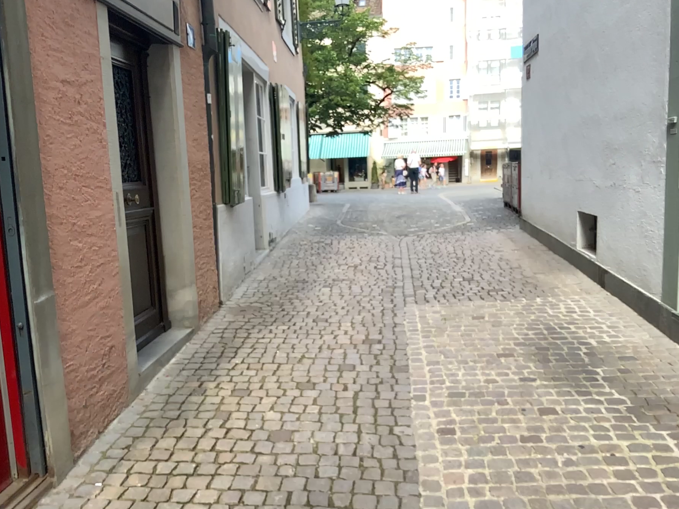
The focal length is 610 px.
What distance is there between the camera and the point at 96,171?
9.77 feet

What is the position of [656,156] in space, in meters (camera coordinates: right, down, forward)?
(2.14, -0.66, 4.12)

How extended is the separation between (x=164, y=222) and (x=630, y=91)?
3.57 m

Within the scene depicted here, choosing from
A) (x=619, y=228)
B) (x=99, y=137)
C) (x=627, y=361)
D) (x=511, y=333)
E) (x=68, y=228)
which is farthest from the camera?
(x=619, y=228)

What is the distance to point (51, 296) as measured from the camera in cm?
251

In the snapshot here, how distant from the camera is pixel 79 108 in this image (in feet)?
9.34

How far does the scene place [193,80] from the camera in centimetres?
454

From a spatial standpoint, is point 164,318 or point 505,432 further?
point 164,318

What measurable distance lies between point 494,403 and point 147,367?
2.03 meters

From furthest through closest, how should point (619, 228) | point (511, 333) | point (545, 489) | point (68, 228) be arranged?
1. point (619, 228)
2. point (511, 333)
3. point (68, 228)
4. point (545, 489)

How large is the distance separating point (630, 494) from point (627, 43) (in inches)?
141

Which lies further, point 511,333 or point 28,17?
point 511,333

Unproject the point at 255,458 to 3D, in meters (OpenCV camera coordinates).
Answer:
(-0.37, 0.91, 2.73)

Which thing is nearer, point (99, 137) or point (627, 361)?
point (99, 137)

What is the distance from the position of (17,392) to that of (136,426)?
2.24 ft

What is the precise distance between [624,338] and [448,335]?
3.74 ft

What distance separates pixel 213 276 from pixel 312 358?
1.43m

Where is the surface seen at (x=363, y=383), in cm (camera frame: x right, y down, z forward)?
(14, 75, 352)

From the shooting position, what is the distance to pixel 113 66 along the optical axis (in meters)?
3.19

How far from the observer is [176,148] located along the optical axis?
4.34m

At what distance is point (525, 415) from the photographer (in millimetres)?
3013

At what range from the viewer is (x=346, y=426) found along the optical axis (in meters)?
3.01

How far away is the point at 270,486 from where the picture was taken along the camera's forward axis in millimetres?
2506
